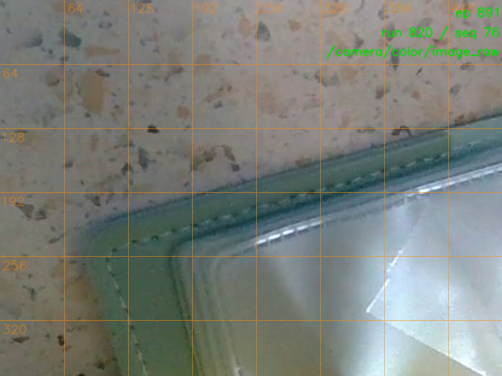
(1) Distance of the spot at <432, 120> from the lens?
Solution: ~0.091 meters
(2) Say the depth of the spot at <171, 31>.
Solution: ~0.077 meters
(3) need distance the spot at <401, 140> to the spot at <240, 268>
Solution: ~0.033 meters
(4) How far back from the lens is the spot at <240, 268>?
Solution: ~0.080 meters
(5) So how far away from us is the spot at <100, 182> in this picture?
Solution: ~0.079 meters
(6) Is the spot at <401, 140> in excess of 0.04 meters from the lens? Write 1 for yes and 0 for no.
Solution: 1
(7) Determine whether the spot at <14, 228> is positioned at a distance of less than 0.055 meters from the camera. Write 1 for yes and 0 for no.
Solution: 0
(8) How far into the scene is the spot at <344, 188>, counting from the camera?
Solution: ~0.088 meters
